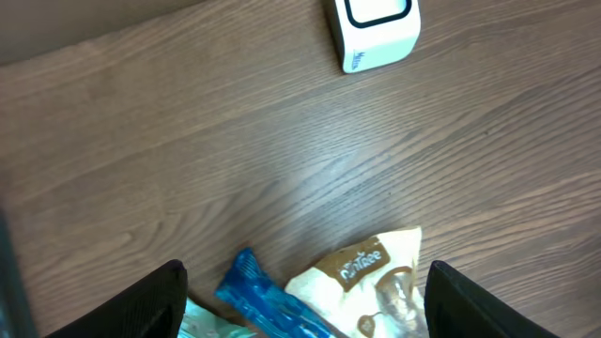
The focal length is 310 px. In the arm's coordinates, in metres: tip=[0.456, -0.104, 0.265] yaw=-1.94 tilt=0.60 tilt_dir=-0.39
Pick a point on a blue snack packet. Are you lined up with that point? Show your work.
Blue snack packet: at (272, 308)
Where the gripper would land if lowered straight down: (296, 232)
Gap right in the picture ≈ -0.024 m
Gap up in the picture ≈ -0.077 m
Picture right, in the arm's axes = (cos(yaw), sin(yaw)) = (cos(-1.94), sin(-1.94)) = (-0.361, -0.933)
Picture up, in the arm's axes = (-sin(yaw), cos(yaw)) = (0.933, -0.361)
Move = gap right × picture right + gap up × picture up = -0.024 × (-0.361, -0.933) + (-0.077) × (0.933, -0.361) = (-0.063, 0.050) m
Goal = tip + move = (0.456, -0.104) + (-0.063, 0.050) = (0.393, -0.054) m
Length of the move = √((-0.063)² + 0.050²) = 0.080 m
Lined up (within 0.02 m)? 0.080 ≥ 0.02, so no
